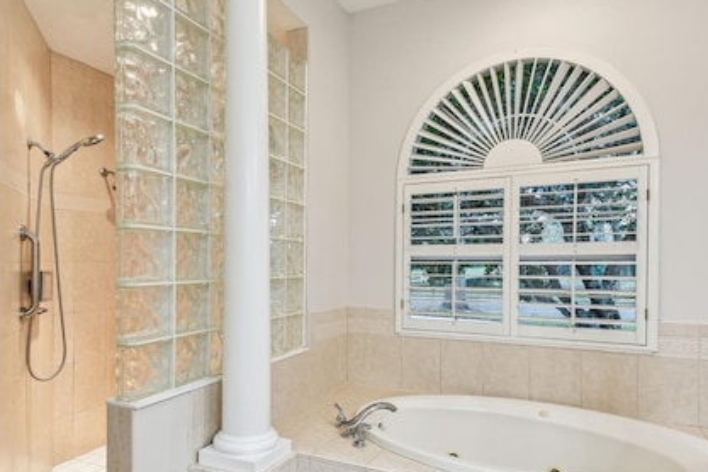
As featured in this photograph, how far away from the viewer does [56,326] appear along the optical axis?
2802mm

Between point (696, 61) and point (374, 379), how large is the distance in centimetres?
225

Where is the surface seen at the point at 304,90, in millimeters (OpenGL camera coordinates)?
(-268, 758, -2636)

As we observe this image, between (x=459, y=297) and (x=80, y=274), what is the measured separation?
227 cm

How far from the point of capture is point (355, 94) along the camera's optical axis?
3.15 m

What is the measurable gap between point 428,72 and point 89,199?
220 centimetres

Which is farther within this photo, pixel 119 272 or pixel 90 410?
pixel 90 410

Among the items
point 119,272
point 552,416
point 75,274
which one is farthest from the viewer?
point 75,274

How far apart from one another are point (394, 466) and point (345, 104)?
2097 millimetres

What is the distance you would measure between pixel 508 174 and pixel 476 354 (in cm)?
98

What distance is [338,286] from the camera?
298 cm

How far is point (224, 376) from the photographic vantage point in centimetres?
184

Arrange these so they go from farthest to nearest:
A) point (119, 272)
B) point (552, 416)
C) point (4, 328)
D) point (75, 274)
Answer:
point (75, 274), point (552, 416), point (4, 328), point (119, 272)

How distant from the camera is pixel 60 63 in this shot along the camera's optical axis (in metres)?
2.89

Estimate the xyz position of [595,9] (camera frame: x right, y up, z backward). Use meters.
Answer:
(1.18, 1.12, -2.64)

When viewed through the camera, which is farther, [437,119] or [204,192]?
[437,119]

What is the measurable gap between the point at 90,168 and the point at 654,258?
123 inches

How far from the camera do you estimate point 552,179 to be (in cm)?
264

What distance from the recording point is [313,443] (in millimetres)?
2074

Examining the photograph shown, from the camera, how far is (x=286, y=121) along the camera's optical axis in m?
2.44

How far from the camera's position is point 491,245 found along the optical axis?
9.03ft

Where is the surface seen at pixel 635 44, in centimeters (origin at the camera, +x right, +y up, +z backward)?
(134, 91, -256)

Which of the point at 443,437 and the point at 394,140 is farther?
the point at 394,140
